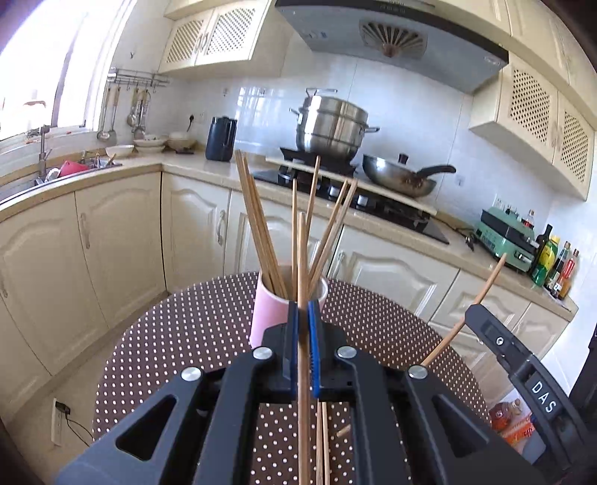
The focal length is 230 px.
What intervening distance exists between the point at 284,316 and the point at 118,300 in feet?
3.381

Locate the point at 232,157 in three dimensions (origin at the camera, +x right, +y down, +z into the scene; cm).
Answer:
(-39.7, -53.7, 121.8)

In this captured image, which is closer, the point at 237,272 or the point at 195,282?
the point at 237,272

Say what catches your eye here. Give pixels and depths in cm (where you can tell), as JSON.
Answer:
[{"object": "round brown dotted table", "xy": [179, 336], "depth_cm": 27.0}, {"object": "wok", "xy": [399, 179], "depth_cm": 72.3}, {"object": "green appliance", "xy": [508, 235]}, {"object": "pink cup", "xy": [268, 313], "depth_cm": 24.4}, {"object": "steel steamer pot", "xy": [330, 127], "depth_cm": 77.2}, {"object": "dark kettle", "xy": [221, 139], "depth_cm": 99.2}]

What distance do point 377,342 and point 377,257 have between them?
1.257ft

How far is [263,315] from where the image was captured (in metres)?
0.251

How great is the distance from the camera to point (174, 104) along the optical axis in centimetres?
120.1

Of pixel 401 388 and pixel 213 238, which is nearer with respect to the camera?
pixel 401 388

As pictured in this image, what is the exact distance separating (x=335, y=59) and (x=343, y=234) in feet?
3.385

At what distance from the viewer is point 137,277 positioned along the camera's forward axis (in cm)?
90.8

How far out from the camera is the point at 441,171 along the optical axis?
53.8 cm

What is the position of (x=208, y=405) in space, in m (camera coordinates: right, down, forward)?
(-0.031, 0.052, 0.060)

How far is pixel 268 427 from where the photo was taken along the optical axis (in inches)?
7.58

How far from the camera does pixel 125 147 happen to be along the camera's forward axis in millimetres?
839

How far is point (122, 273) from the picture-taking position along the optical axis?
0.808m

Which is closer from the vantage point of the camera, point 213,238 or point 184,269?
point 213,238

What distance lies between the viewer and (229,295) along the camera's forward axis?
0.372 metres

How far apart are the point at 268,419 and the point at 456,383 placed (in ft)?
1.026
